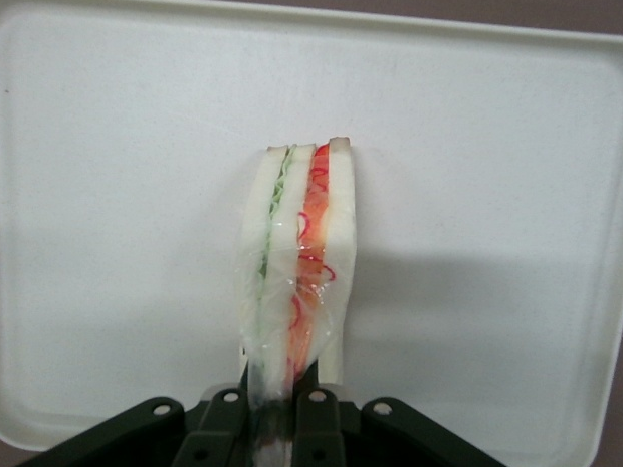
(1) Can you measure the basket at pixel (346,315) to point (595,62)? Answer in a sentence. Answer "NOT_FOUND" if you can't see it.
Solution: NOT_FOUND
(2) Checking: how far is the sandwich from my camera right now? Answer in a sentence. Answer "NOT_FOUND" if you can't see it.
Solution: Seen from the camera, the sandwich lies at a depth of 14.0 centimeters.
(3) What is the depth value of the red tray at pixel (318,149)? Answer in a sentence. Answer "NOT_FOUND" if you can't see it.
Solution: NOT_FOUND
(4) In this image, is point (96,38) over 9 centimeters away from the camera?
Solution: yep
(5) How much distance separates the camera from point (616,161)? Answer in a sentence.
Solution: The distance from the camera to point (616,161) comes out to 22.1 centimeters.
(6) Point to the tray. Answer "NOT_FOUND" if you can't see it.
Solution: (493,145)
